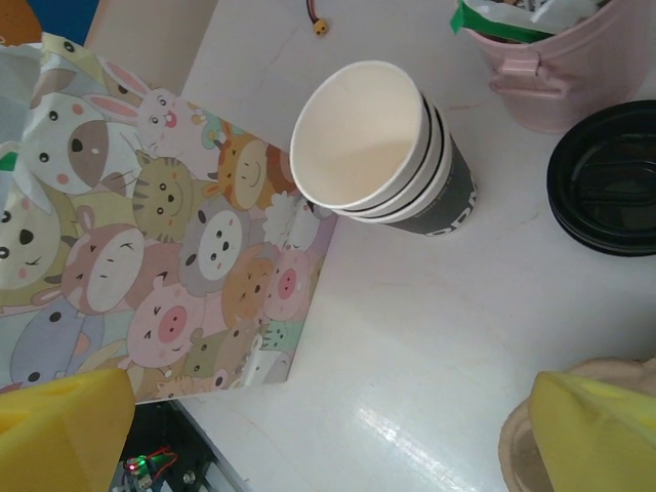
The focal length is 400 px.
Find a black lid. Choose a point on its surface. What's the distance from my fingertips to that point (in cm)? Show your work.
Where the fingertips would meet: pixel (331, 389), depth ≈ 9.4 cm
Black lid: pixel (602, 166), depth ≈ 25.4 cm
Ahead = object depth - fingertip depth = 25.4 - 9.4 = 16.0 cm
Right of the fingertips ≈ 17.4 cm
Down from the fingertips ≈ -8.4 cm
Total distance = √(ahead² + right² + down²) = √(16.0² + 17.4² + (-8.4)²) = 25.1 cm
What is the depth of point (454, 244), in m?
0.327
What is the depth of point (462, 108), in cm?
34.4
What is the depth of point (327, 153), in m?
0.267
